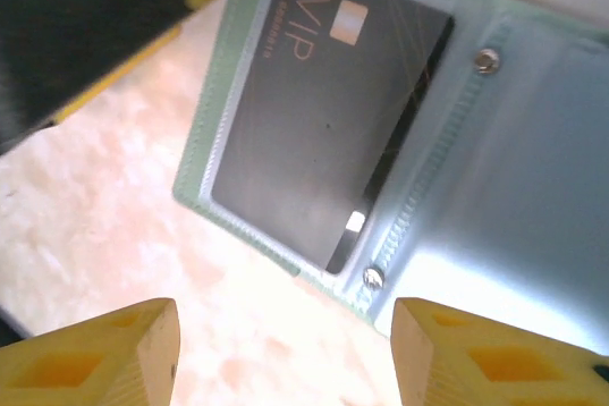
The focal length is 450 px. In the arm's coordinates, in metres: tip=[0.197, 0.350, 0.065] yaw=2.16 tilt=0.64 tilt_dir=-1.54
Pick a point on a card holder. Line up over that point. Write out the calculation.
Card holder: pixel (555, 158)
Spot straight below the gripper: (378, 243)
Offset right in the image ≈ 0.045 m
Offset up in the image ≈ 0.030 m
Image right, in the arm's axes = (cos(yaw), sin(yaw)) = (cos(2.16), sin(2.16)) = (-0.556, 0.831)
Image up, in the arm's axes = (-sin(yaw), cos(yaw)) = (-0.831, -0.556)
Move = offset right × image right + offset up × image up = 0.045 × (-0.556, 0.831) + 0.030 × (-0.831, -0.556) = (-0.050, 0.021) m
Target = tip + move = (0.197, 0.350) + (-0.050, 0.021) = (0.147, 0.371) m
Length of the move = √((-0.050)² + 0.021²) = 0.054 m
Lined up already (within 0.02 m)? 0.054 ≥ 0.02, so no
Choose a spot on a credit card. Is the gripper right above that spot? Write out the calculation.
Credit card: pixel (328, 124)
Spot straight below the gripper: (378, 243)
Offset right in the image ≈ -0.019 m
Offset up in the image ≈ 0.037 m
Image right, in the arm's axes = (cos(yaw), sin(yaw)) = (cos(2.16), sin(2.16)) = (-0.556, 0.831)
Image up, in the arm's axes = (-sin(yaw), cos(yaw)) = (-0.831, -0.556)
Move = offset right × image right + offset up × image up = -0.019 × (-0.556, 0.831) + 0.037 × (-0.831, -0.556) = (-0.020, -0.036) m
Target = tip + move = (0.197, 0.350) + (-0.020, -0.036) = (0.177, 0.314) m
Length of the move = √((-0.020)² + (-0.036)²) = 0.041 m
Lined up (within 0.02 m)? 0.041 ≥ 0.02, so no
